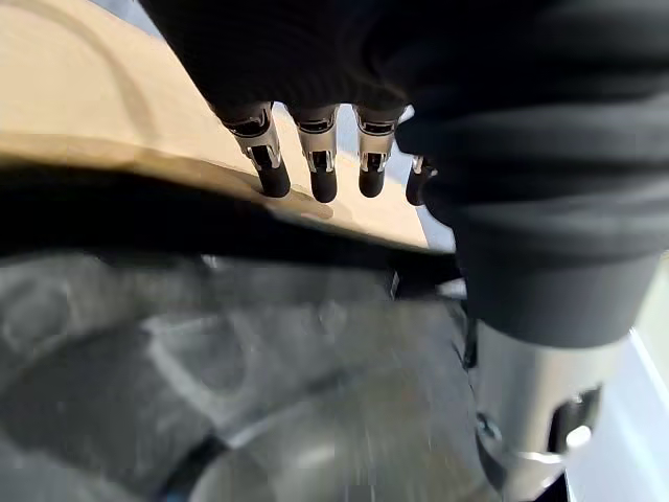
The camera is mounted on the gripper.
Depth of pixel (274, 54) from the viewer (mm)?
Looks like 79 millimeters.
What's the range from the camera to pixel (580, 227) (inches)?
Estimated at 2.2 inches.
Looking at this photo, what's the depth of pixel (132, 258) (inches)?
That's 4.7 inches.
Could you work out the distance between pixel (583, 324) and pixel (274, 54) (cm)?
9.0 centimeters
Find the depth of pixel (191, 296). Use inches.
Maybe 5.0 inches.
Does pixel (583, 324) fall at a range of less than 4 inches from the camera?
Yes
